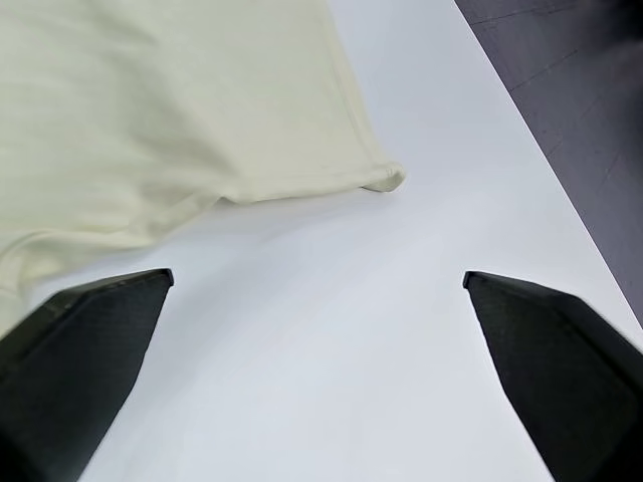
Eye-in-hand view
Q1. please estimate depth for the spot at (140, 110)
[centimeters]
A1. 16.7 centimeters

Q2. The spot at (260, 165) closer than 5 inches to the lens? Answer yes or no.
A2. no

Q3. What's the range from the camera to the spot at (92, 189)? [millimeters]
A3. 147 millimeters

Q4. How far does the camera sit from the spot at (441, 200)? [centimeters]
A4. 27.0 centimeters

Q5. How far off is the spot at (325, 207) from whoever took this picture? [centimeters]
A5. 21.1 centimeters

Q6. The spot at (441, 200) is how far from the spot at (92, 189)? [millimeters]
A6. 249 millimeters

